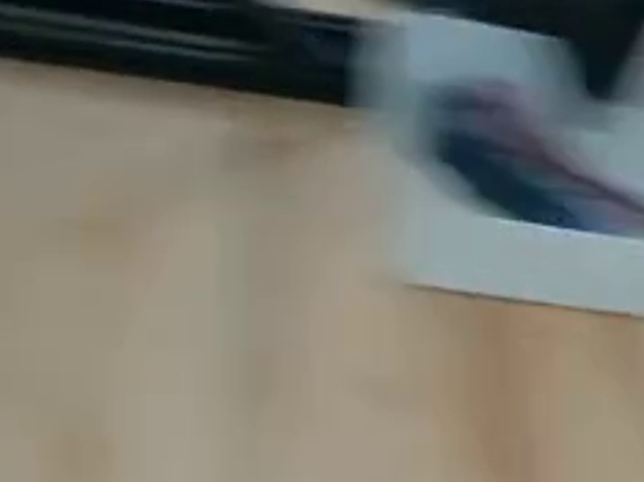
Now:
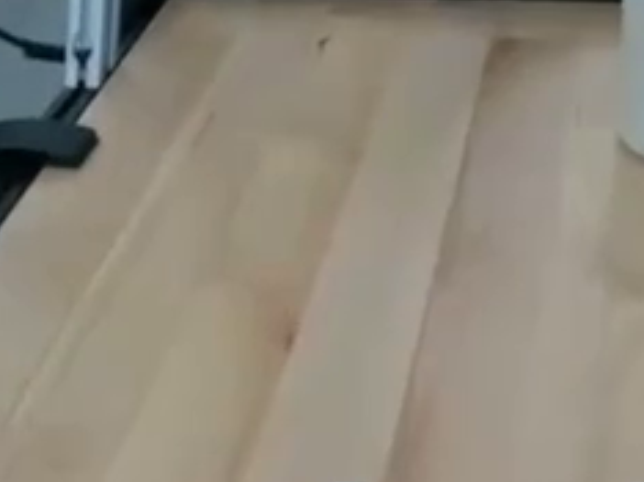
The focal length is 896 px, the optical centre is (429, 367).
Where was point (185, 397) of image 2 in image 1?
out of view
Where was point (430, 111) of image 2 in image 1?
[204, 212]
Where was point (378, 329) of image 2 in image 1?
[185, 442]
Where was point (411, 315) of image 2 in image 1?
[213, 428]
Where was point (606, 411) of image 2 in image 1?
out of view
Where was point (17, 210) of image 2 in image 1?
out of view
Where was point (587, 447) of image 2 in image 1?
out of view
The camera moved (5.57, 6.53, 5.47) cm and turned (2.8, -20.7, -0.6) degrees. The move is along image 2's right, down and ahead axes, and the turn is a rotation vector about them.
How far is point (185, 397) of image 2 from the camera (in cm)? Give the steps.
Same point in image 1: out of view, so can't triangulate
Depth ≈ 31.7 cm
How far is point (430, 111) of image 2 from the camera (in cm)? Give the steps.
Same point in image 1: (204, 212)
Lens distortion: small
Without the rotation = (204, 212) rotated by (-2.8, 20.7, 0.6) degrees = (535, 260)
Shift in y = 260 - 111 = 149 px
Pixels from centre = 260 - 367 = -107 px
Depth = (focal length × move down - pixels from centre × move ahead) / shift = (896 × 6.53 - (-107) × 5.47) / 149 = (5850.88 - (-585.29)) / 149 = 6436.17 / 149 = 43.2 cm
